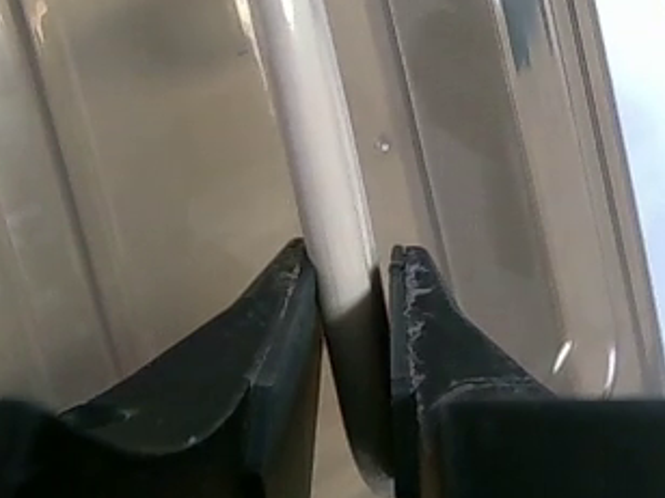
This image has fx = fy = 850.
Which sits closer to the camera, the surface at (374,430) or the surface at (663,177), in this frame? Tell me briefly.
The surface at (374,430) sits closer.
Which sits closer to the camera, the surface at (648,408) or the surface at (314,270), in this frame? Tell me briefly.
The surface at (648,408) sits closer.
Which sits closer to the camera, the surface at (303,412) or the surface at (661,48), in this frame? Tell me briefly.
The surface at (303,412) sits closer.
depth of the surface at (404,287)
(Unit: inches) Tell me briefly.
Close to 4.7 inches.
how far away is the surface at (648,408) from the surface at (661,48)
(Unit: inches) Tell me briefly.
roughly 25.2 inches
